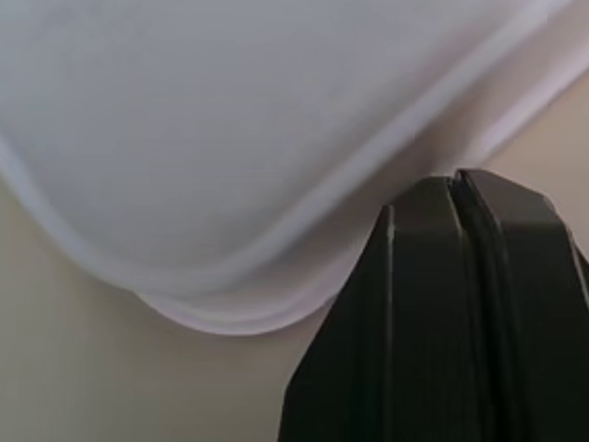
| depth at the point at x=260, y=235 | 3.4 inches. |
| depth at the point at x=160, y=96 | 3.6 inches. |
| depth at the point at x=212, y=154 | 3.5 inches. |
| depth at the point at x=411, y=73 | 3.4 inches. |
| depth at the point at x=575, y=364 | 2.3 inches. |
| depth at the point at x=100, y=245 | 3.5 inches. |
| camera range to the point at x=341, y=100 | 3.4 inches. |
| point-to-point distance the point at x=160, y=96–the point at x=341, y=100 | 0.8 inches. |
